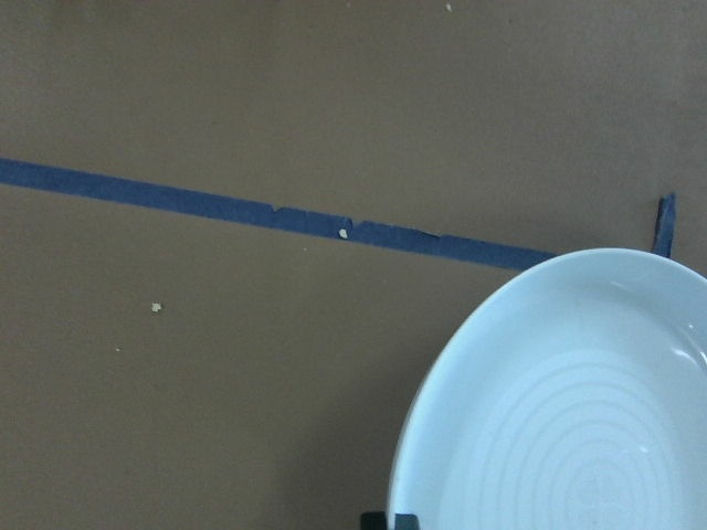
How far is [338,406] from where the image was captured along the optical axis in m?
0.199

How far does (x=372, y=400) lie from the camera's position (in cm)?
20.1

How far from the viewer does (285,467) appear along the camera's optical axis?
19.4cm

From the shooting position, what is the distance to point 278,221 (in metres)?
0.205

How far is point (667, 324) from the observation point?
7.78 inches

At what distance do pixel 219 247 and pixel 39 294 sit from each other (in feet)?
0.223

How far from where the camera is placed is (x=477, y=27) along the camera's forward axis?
0.733ft

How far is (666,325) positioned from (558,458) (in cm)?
6.7

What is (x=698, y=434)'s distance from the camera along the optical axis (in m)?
0.199

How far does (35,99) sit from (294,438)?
166mm

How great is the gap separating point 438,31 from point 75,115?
0.153 m

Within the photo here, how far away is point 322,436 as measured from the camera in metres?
0.197

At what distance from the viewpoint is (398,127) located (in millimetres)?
214

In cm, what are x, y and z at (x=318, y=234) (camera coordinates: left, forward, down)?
(1.4, 20.6, -1.3)

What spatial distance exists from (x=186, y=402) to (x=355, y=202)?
101mm

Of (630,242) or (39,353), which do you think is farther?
(630,242)

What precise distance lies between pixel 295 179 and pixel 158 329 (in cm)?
7.9

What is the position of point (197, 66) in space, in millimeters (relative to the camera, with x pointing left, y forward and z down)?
(63, 208, -81)

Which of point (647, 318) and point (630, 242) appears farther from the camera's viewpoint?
point (630, 242)

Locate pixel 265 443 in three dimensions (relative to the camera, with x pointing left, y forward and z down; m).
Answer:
(0.033, 0.195, 0.067)
